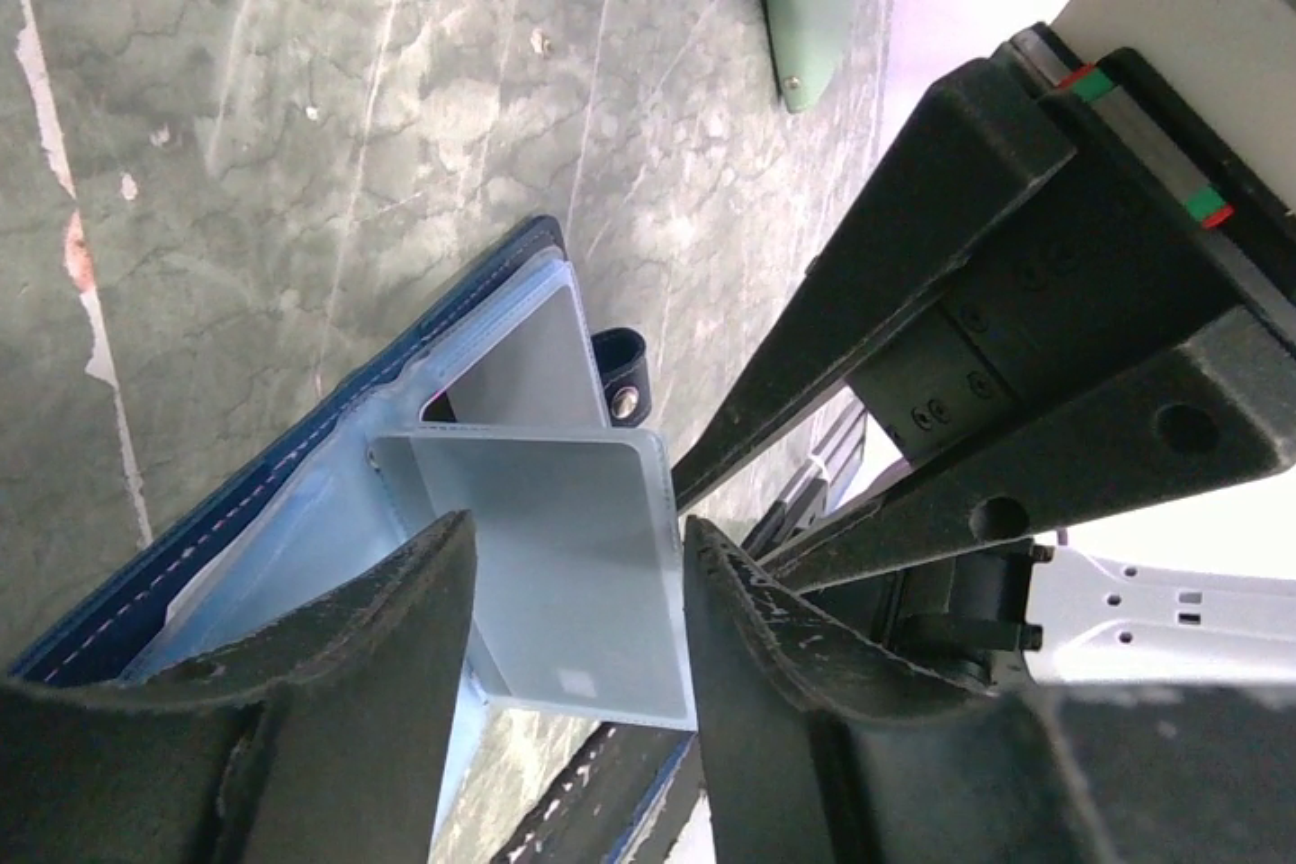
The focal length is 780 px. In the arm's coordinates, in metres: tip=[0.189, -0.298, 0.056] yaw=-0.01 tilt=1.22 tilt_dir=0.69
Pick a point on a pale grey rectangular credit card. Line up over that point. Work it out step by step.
Pale grey rectangular credit card: pixel (551, 497)
Going straight down, the gripper lands at: (578, 527)
Offset right in the picture ≈ -0.001 m
Offset up in the picture ≈ 0.006 m
Picture right, in the arm's axes = (cos(yaw), sin(yaw)) = (cos(-0.01), sin(-0.01)) = (1.000, -0.010)
Picture up, in the arm's axes = (-sin(yaw), cos(yaw)) = (0.010, 1.000)
Move = offset right × picture right + offset up × picture up = -0.001 × (1.000, -0.010) + 0.006 × (0.010, 1.000) = (-0.001, 0.006) m
Goal = tip + move = (0.189, -0.298) + (-0.001, 0.006) = (0.188, -0.292) m
Length of the move = √((-0.001)² + 0.006²) = 0.006 m
Lined up to begin with (within 0.02 m)? 0.006 < 0.02, so yes
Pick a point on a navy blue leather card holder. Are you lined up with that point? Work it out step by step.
Navy blue leather card holder: pixel (236, 558)
Going straight down, the gripper lands at: (578, 527)
Offset right in the picture ≈ -0.041 m
Offset up in the picture ≈ 0.001 m
Picture right, in the arm's axes = (cos(yaw), sin(yaw)) = (cos(-0.01), sin(-0.01)) = (1.000, -0.010)
Picture up, in the arm's axes = (-sin(yaw), cos(yaw)) = (0.010, 1.000)
Move = offset right × picture right + offset up × picture up = -0.041 × (1.000, -0.010) + 0.001 × (0.010, 1.000) = (-0.041, 0.001) m
Goal = tip + move = (0.189, -0.298) + (-0.041, 0.001) = (0.148, -0.297) m
Length of the move = √((-0.041)² + 0.001²) = 0.041 m
Lined up (within 0.02 m)? 0.041 ≥ 0.02, so no
